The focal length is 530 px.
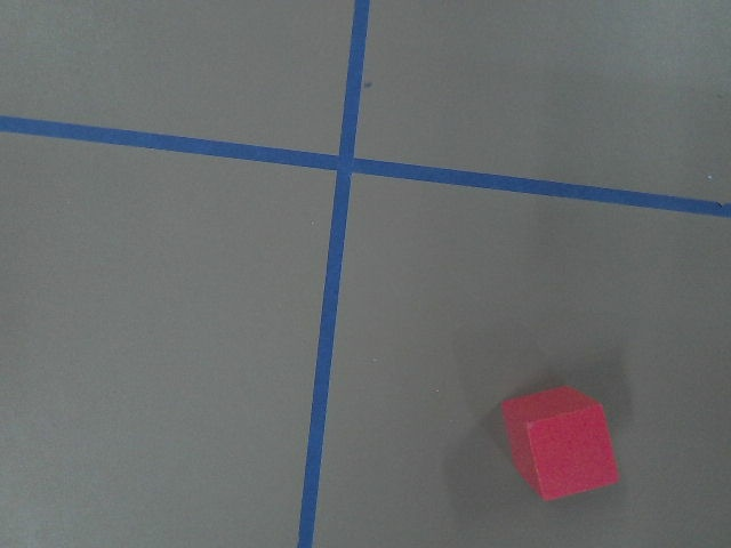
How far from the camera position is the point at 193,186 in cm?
35.1

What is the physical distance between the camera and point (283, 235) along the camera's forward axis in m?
0.35

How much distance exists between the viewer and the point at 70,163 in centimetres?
34.5

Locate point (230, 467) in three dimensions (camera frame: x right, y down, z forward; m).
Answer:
(-0.090, 0.128, 0.354)

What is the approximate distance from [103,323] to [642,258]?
0.37 metres

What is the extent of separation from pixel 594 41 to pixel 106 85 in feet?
1.09

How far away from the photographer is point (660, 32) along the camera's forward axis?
0.37 m

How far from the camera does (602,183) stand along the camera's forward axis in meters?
0.37

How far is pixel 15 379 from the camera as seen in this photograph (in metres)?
0.34

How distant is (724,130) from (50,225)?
0.47 m

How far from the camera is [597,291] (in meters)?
0.37

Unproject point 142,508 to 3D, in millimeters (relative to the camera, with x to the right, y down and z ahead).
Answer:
(-148, 154, 350)

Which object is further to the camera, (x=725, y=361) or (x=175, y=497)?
(x=725, y=361)

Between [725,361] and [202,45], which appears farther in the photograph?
[725,361]

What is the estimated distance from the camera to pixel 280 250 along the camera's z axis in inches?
13.98

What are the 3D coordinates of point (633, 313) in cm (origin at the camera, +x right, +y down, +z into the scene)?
(18.8, 2.6, 37.2)

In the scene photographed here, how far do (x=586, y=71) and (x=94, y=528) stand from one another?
45.4cm

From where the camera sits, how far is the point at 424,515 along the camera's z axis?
1.191 ft

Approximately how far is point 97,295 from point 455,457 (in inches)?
10.35

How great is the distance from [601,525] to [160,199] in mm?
377
